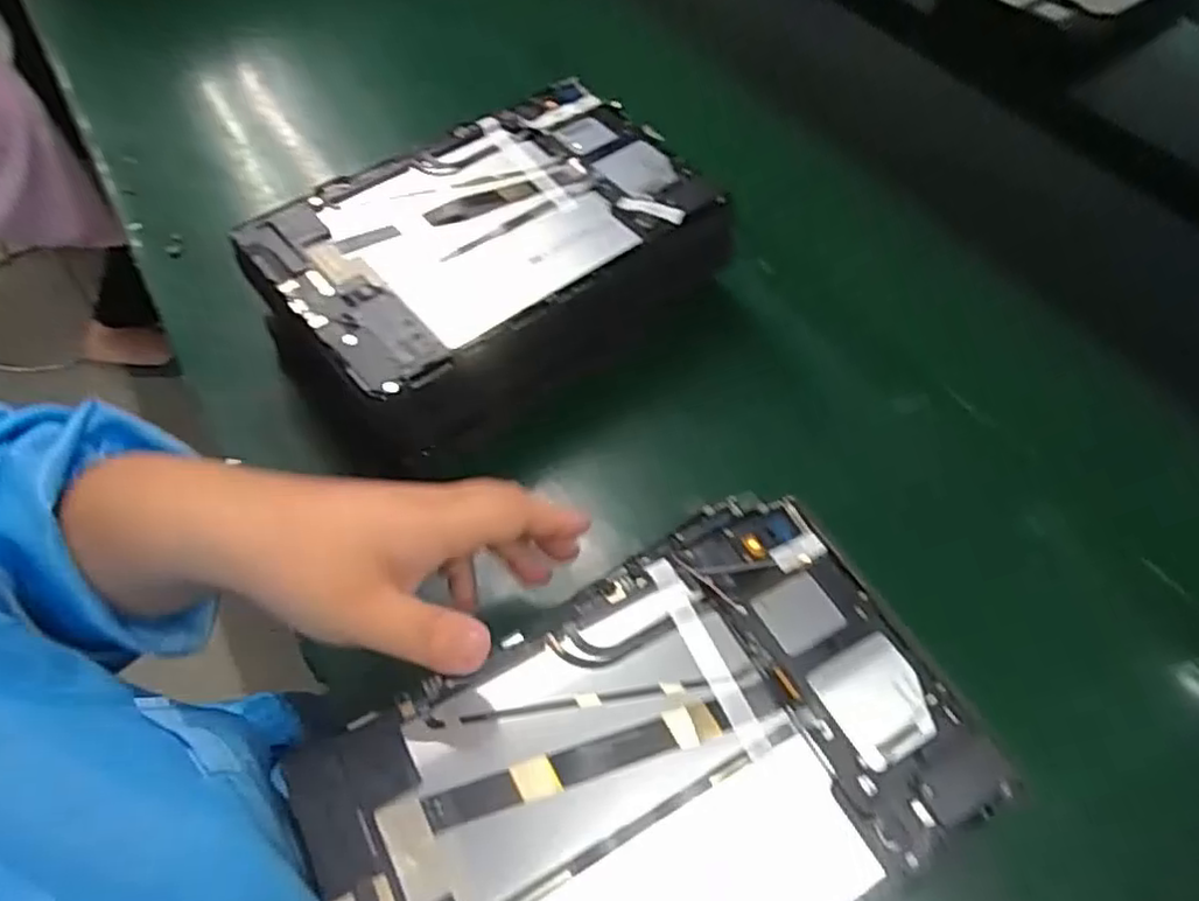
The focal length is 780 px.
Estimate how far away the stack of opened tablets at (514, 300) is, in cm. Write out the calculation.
Edges: (290, 380), (661, 134)
Actual size ≈ 25.6 cm
Size in the image = sqrt((661 - 290)^2 + (380 - 134)^2) = 445 px
Distance = focal length * actual size / size in the image = 780 * 25.6 / 445 = 44.9 cm
